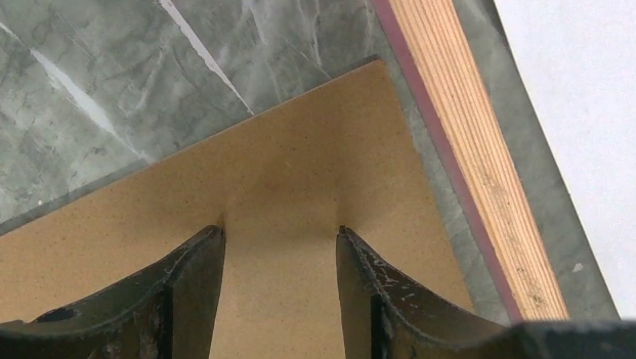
Query: The surface at x=508, y=226 is how far from the camera, in cm? Leave out the unit.
Result: 14.3
Query: What distance is the surface at x=76, y=114 from the camera at, in cm? Leave out the unit.
Result: 13.4
Query: What distance separates the surface at x=337, y=108 from the camera, in cm? Leave out the unit.
Result: 14.2
Query: Estimate how far from the lens the surface at x=369, y=178 is. Report lengths in cm. Leave out the unit.
Result: 15.1
